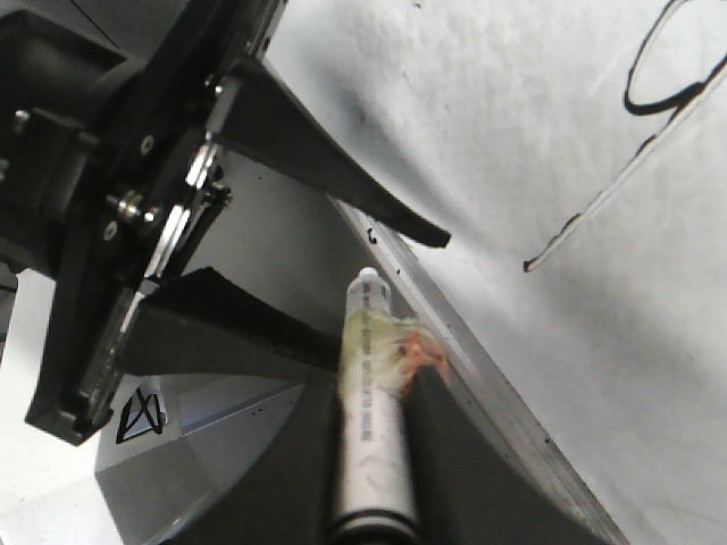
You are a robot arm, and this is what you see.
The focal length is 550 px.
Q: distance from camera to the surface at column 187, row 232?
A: Approx. 18.5 cm.
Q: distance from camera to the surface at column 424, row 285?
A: Approx. 25.0 cm.
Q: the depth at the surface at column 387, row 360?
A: Approx. 12.3 cm.
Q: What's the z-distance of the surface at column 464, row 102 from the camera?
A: Approx. 20.9 cm.
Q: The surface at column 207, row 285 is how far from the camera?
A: Approx. 17.5 cm.
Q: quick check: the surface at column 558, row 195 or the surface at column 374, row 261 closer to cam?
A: The surface at column 558, row 195.
